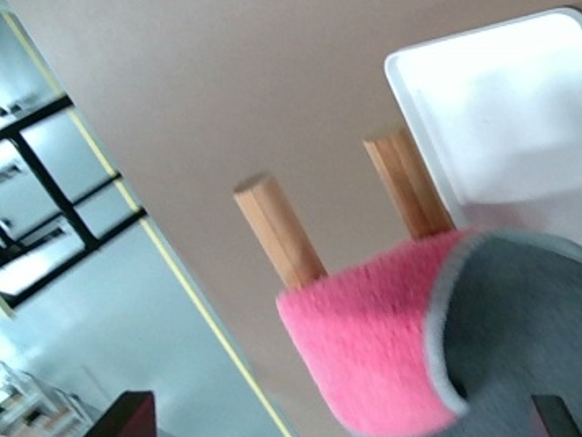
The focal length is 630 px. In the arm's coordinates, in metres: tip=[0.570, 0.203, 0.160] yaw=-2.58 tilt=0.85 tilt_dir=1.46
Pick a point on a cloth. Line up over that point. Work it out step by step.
Cloth: pixel (512, 366)
Spot straight below the gripper: (413, 319)
Offset right in the image: about 0.024 m
Offset up in the image: about -0.034 m
Image right, in the arm's axes = (cos(yaw), sin(yaw)) = (cos(-2.58), sin(-2.58)) = (-0.846, -0.533)
Image up, in the arm's axes = (-sin(yaw), cos(yaw)) = (0.533, -0.846)
Move = offset right * image right + offset up * image up = 0.024 * (-0.846, -0.533) + (-0.034) * (0.533, -0.846) = (-0.038, 0.016) m
Goal = tip + move = (0.570, 0.203) + (-0.038, 0.016) = (0.532, 0.219) m
Distance to move = sqrt((-0.038)^2 + 0.016^2) = 0.041 m
Lined up to begin with (within 0.02 m)? 0.041 >= 0.02, so no
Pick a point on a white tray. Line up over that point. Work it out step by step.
White tray: pixel (512, 118)
Spot straight below the gripper: (413, 319)
Offset right in the image: about -0.025 m (as if seen from straight overhead; perspective puts the point's pixel right of the landing spot)
Offset up in the image: about -0.010 m (as if seen from straight overhead; perspective puts the point's pixel above the landing spot)
Image right, in the arm's axes = (cos(yaw), sin(yaw)) = (cos(-2.58), sin(-2.58)) = (-0.846, -0.533)
Image up, in the arm's axes = (-sin(yaw), cos(yaw)) = (0.533, -0.846)
Move = offset right * image right + offset up * image up = -0.025 * (-0.846, -0.533) + (-0.010) * (0.533, -0.846) = (0.016, 0.022) m
Goal = tip + move = (0.570, 0.203) + (0.016, 0.022) = (0.586, 0.225) m
Distance to move = sqrt(0.016^2 + 0.022^2) = 0.027 m
Lined up to begin with (within 0.02 m)? 0.027 >= 0.02, so no
